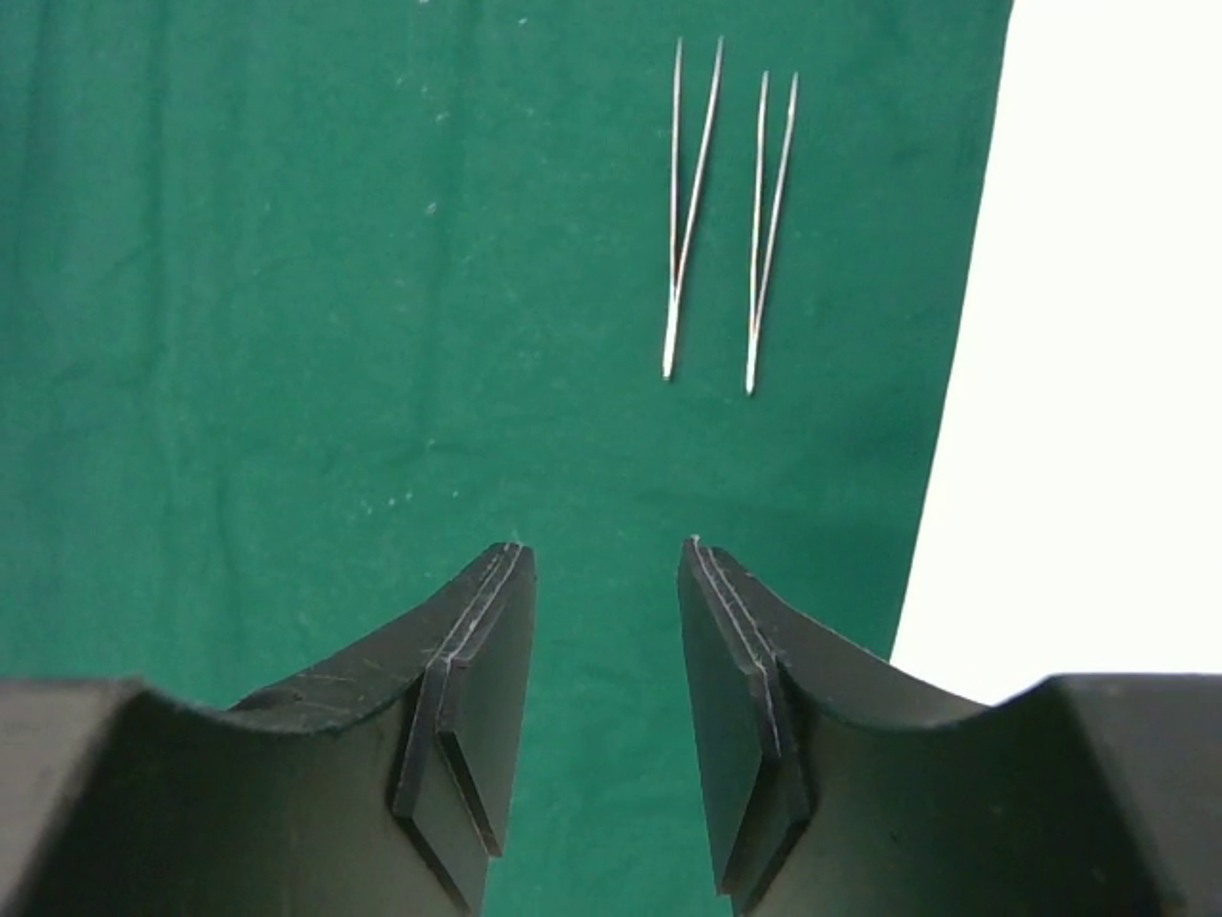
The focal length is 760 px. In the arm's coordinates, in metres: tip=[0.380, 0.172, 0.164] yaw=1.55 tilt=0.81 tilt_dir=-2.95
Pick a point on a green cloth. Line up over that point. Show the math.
Green cloth: at (333, 253)
Going straight down, the gripper lands at: (680, 473)
Offset right in the image ≈ -0.152 m
Offset up in the image ≈ 0.092 m
Image right, in the arm's axes = (cos(yaw), sin(yaw)) = (cos(1.55), sin(1.55)) = (0.021, 1.000)
Image up, in the arm's axes = (-sin(yaw), cos(yaw)) = (-1.000, 0.021)
Move = offset right × image right + offset up × image up = -0.152 × (0.021, 1.000) + 0.092 × (-1.000, 0.021) = (-0.095, -0.150) m
Goal = tip + move = (0.380, 0.172) + (-0.095, -0.150) = (0.285, 0.022) m
Distance to move = √((-0.095)² + (-0.150)²) = 0.178 m
Lined up already (within 0.02 m)? 0.178 ≥ 0.02, so no
